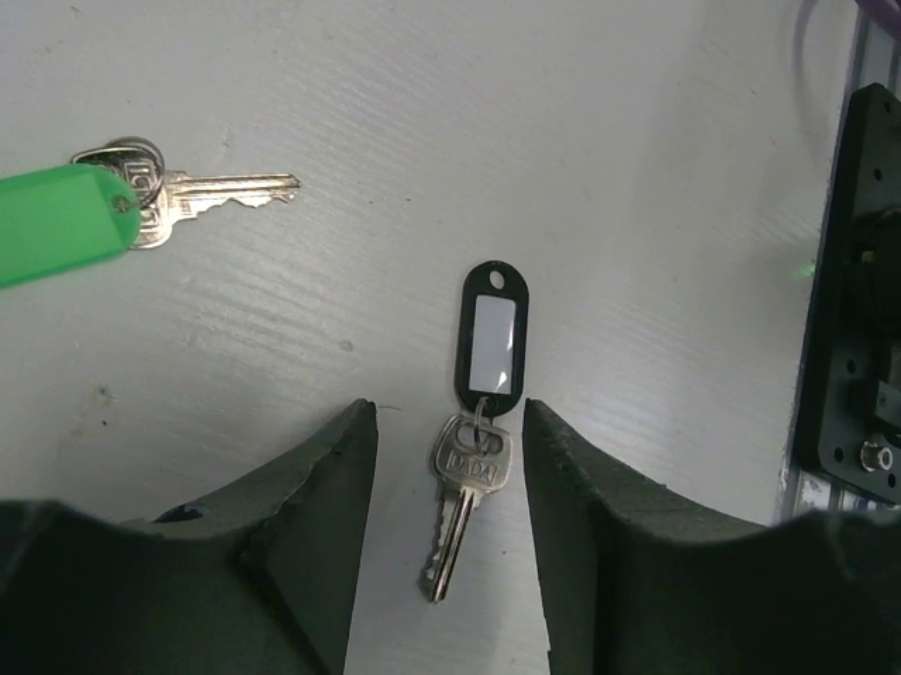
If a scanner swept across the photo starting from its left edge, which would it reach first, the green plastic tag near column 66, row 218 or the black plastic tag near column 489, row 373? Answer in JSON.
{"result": "the green plastic tag"}
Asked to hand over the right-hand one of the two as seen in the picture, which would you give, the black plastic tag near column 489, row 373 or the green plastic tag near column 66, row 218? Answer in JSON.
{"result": "the black plastic tag"}
